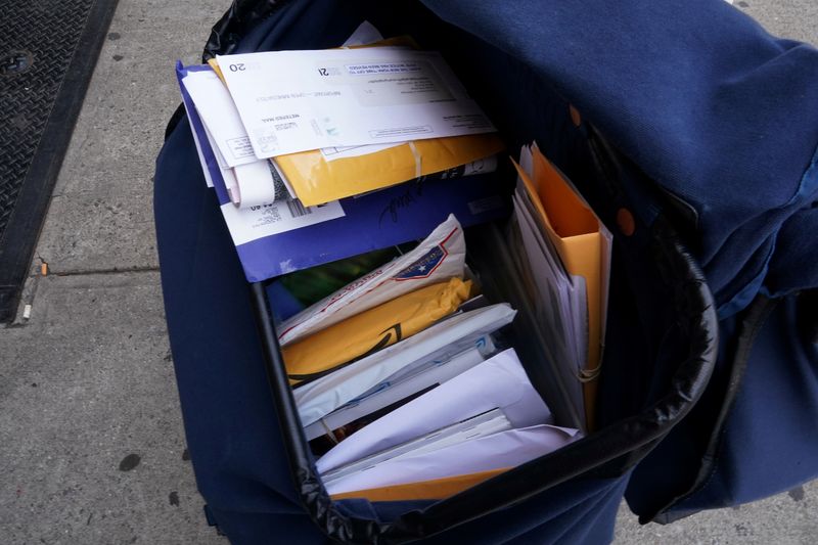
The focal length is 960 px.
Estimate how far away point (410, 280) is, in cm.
95.2
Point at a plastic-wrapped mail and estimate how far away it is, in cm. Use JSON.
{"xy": [387, 282], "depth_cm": 94.3}
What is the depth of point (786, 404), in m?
0.805
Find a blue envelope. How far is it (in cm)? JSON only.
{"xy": [360, 214], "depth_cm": 96.9}
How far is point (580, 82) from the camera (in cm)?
69.9
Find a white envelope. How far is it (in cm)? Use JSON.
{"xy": [347, 98], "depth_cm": 95.4}
